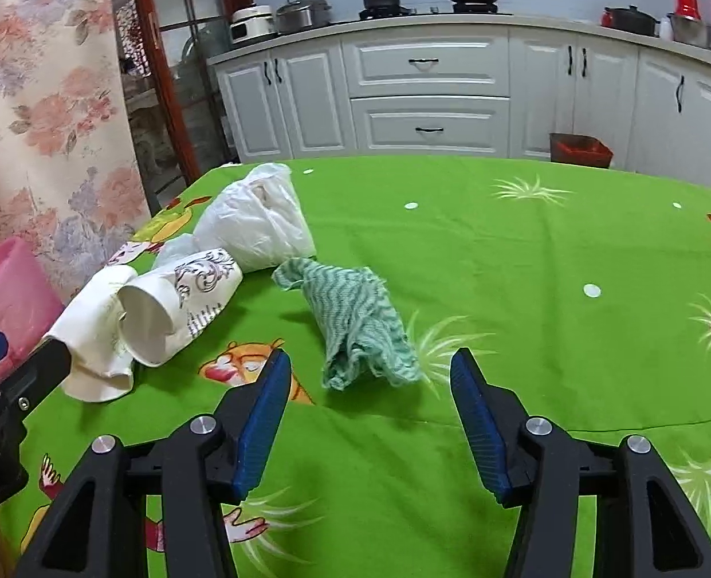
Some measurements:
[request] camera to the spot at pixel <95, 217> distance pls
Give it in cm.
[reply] I'd say 53.1 cm.
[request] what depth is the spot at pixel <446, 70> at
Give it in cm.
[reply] The camera is 124.7 cm from the spot at pixel <446, 70>.
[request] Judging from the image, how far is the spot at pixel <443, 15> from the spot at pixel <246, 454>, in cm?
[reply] They're about 155.6 cm apart.
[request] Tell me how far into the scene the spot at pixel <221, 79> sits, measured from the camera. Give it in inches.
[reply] Maybe 62.7 in.
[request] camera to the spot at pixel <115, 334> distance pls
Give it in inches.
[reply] It's 8.0 in away.
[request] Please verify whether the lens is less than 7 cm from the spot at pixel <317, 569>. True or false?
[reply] false
